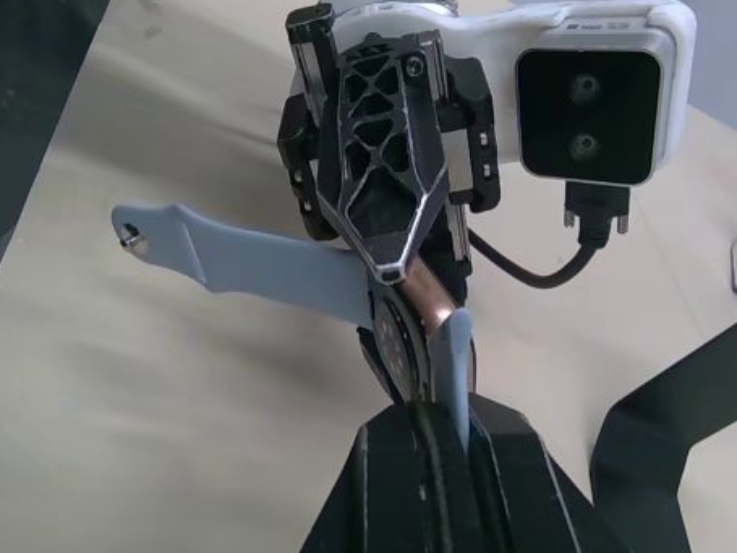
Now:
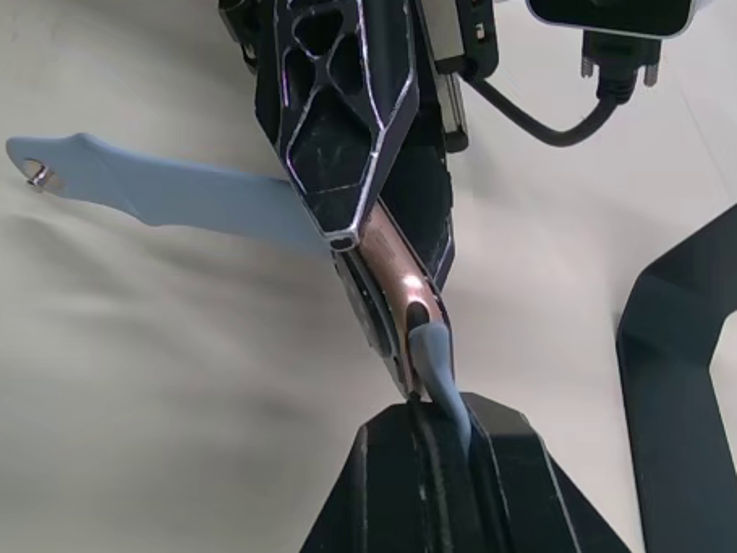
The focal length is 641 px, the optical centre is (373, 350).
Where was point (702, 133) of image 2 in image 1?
[671, 270]
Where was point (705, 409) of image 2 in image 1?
[673, 534]
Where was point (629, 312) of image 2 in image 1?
[601, 443]
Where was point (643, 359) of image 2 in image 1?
[615, 486]
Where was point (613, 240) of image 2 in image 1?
[588, 374]
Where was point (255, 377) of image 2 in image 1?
[270, 507]
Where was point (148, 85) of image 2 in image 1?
hidden
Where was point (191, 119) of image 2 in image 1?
hidden
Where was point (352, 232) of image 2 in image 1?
moved
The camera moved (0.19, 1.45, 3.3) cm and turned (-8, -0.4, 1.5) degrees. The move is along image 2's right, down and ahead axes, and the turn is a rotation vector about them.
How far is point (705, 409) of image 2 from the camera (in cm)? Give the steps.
In image 1: (673, 534)
Lens distortion: small
With the camera's turn undone = (673, 534) rotated by (8, 0.4, -1.5) degrees = (673, 433)
Disparity in x = 673 − 705 = -32 px
Pixels from centre = 673 − 373 = 300 px
Depth = (focal length × move right − pixels from centre × move ahead) / disparity = (641 × 0.19 − 300 × 3.3) / (-32) = (121.79 − 990) / (-32) = -868.21 / (-32) = 27.1 cm
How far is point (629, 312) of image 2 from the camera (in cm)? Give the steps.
In image 1: (601, 443)
Lens distortion: small
With the camera's turn undone = (601, 443) rotated by (8, 0.4, -1.5) degrees = (605, 347)
Disparity in y = 347 − 312 = 35 px
Pixels from centre = 347 − 350 = -3 px
Depth = (focal length × move down − pixels from centre × move ahead) / disparity = (641 × 1.45 − (-3) × 3.3) / 35 = (929.45 − (-9.9)) / 35 = 939.35 / 35 = 26.8 cm
